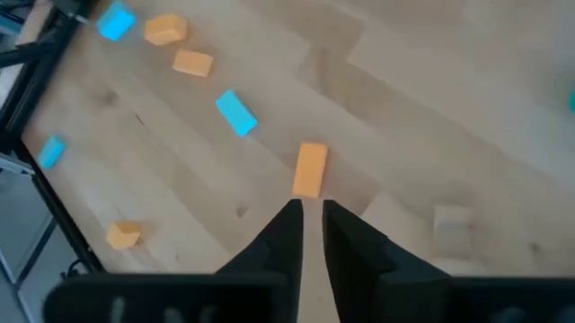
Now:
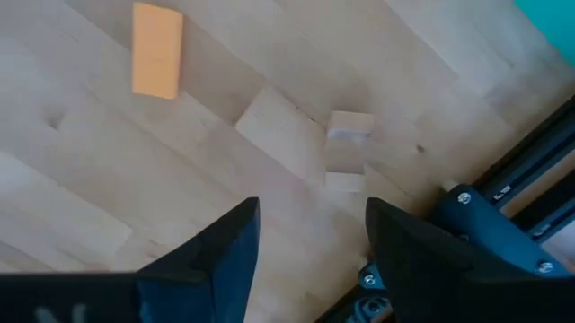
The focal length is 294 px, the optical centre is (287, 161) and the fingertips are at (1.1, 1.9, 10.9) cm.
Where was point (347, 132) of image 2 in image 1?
[448, 222]
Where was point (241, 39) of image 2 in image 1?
[365, 160]
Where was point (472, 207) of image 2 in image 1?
out of view
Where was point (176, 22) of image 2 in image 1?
[324, 151]
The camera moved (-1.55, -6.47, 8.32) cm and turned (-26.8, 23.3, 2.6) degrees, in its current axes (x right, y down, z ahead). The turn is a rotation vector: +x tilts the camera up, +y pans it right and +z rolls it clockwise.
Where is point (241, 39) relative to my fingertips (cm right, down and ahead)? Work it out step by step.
In image 1: (365, 160)
Lens distortion: small
With the camera's turn undone = (365, 160) rotated by (26.8, -23.3, -2.6) degrees = (239, 10)
Parallax in y = 10 - 39 = -29 px
Pixels from centre = 10 - 161 = -151 px
Depth = (focal length · move down - pixels from centre · move ahead) / parallax = (294 · (-6.47) - (-151) · 8.32) / (-29) = (-1902.18 - (-1256.32)) / (-29) = -645.86 / (-29) = 22.3 cm
Right of the camera = (x - centre x) · depth / focal length = (241 - 287) · 22.3 / 294 = -3.5 cm
Down from the camera = (y - centre y) · depth / focal length = (39 - 161) · 22.3 / 294 = -9.3 cm
Offset = (right, down, depth) - fingertips = (-3.5, -9.3, 22.3) - (1.1, 1.9, 10.9) = (-4.6, -11.2, 11.4) cm
If I closed now, would that point be between the fingertips? no
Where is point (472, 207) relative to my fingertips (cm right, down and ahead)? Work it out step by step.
In image 1: out of view, so can't triangulate
Depth by eye ≈ 22.6 cm
Right of the camera ≈ 14.4 cm
Down from the camera ≈ 3.6 cm
Offset = (right, down, depth) - fingertips = (14.4, 3.6, 22.6) - (1.1, 1.9, 10.9) = (13.3, 1.7, 11.7) cm
If I closed now, would that point be between the fingertips? no
